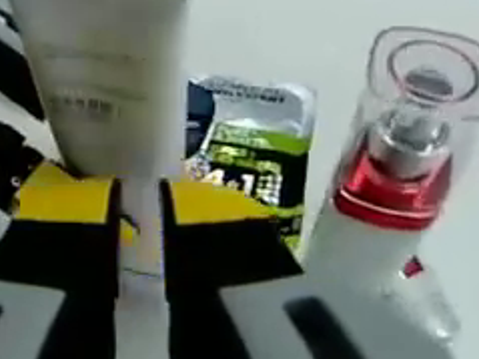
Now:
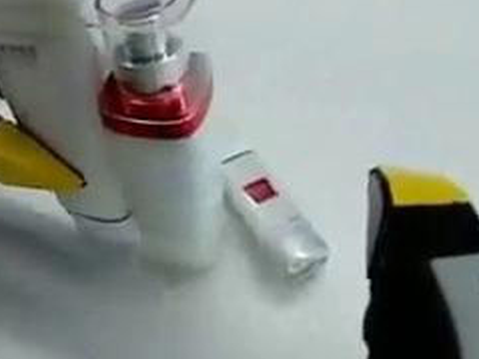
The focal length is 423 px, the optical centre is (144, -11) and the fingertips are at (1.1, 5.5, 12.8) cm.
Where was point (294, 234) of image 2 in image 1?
[435, 313]
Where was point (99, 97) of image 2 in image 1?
[339, 172]
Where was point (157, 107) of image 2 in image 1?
[404, 197]
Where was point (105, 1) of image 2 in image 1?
[397, 62]
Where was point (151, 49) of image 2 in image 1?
[425, 135]
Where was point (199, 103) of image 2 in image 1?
[440, 193]
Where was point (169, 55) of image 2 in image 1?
[438, 145]
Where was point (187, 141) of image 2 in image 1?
[416, 233]
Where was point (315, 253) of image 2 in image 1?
[450, 333]
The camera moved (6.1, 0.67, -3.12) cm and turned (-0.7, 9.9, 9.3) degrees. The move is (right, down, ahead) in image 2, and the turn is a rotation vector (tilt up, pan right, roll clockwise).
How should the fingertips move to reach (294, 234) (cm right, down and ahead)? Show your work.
Match in image 1: (435, 313)
Lens distortion: too large to triangulate
Depth ~ 17.2 cm
Right of the camera ~ 7.3 cm
Down from the camera ~ 12.0 cm
From the fingertips = (right, down, depth) - fingertips = (7.3, 12.0, 17.2) - (1.1, 5.5, 12.8) = (6.2, 6.5, 4.4) cm
Between the fingers? no
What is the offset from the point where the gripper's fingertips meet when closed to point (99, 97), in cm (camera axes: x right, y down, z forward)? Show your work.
Match in image 1: (339, 172)
Lens distortion: too large to triangulate
Depth ~ 15.0 cm
Right of the camera = (x - centre x) * depth / focal length = (99 - 144) * 15.0 / 423 = -1.6 cm
Down from the camera = (y - centre y) * depth / focal length = (97 - (-11)) * 15.0 / 423 = 3.8 cm
From the fingertips = (right, down, depth) - fingertips = (-1.6, 3.8, 15.0) - (1.1, 5.5, 12.8) = (-2.7, -1.7, 2.2) cm
Between the fingers? no
